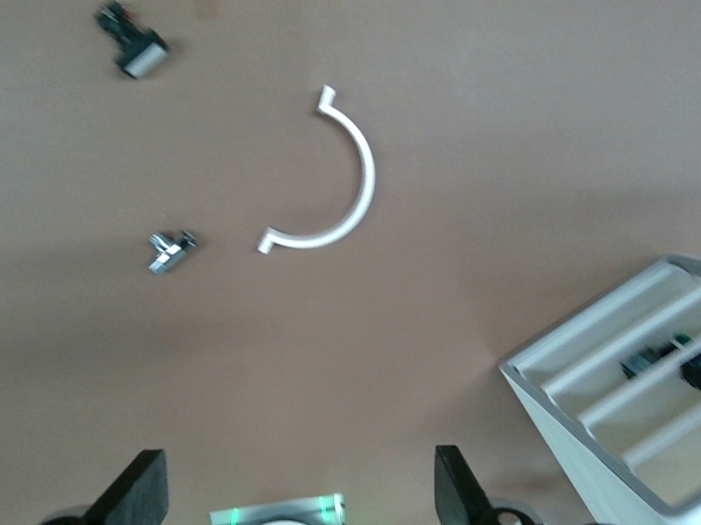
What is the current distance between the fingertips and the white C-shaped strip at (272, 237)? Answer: roughly 385mm
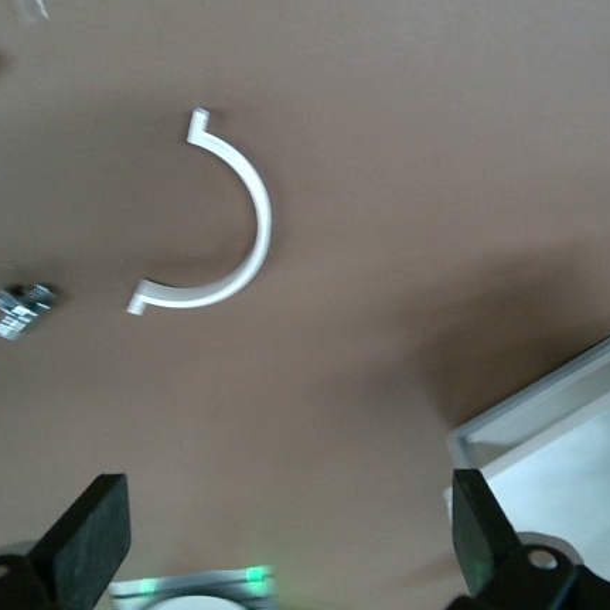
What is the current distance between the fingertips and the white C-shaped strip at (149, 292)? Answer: roughly 375mm
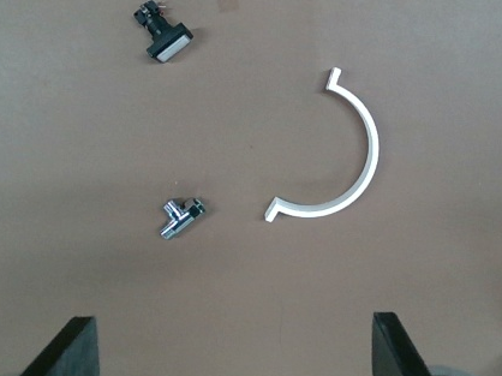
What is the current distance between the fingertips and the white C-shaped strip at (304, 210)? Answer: roughly 394mm
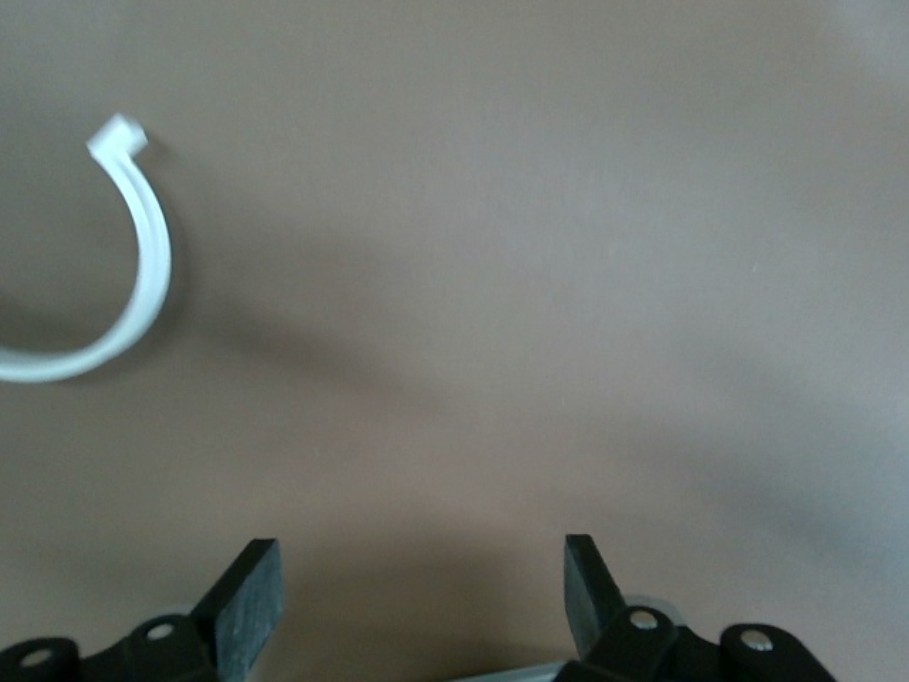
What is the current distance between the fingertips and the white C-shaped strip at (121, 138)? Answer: roughly 300mm
